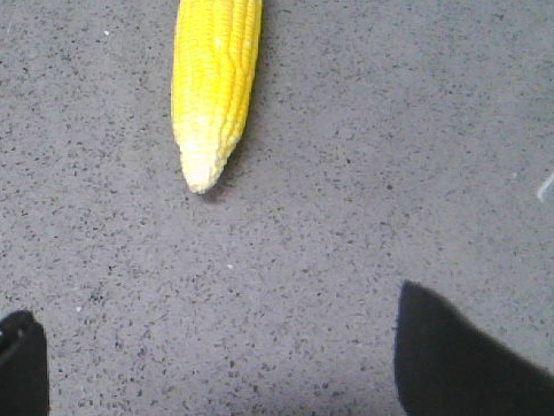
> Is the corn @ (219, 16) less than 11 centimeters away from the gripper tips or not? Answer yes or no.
No
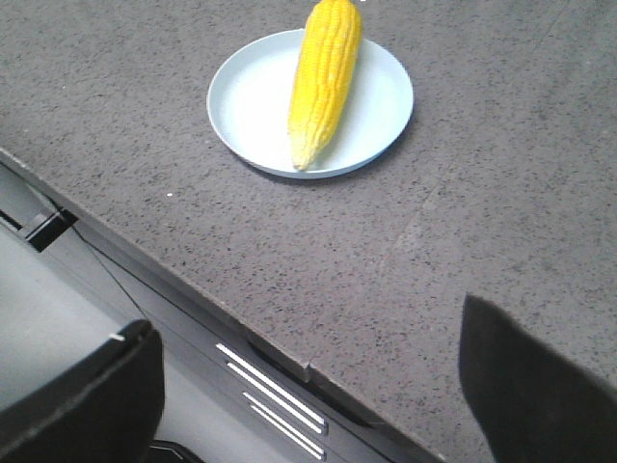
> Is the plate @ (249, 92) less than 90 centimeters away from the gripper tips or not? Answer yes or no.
Yes
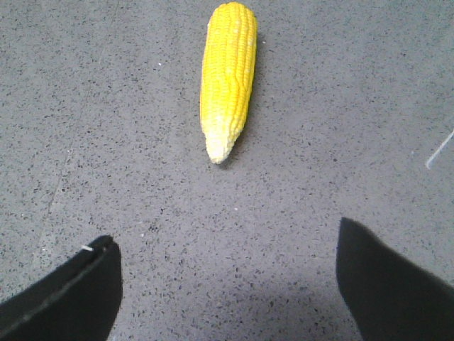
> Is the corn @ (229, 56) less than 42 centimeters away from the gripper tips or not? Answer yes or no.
Yes
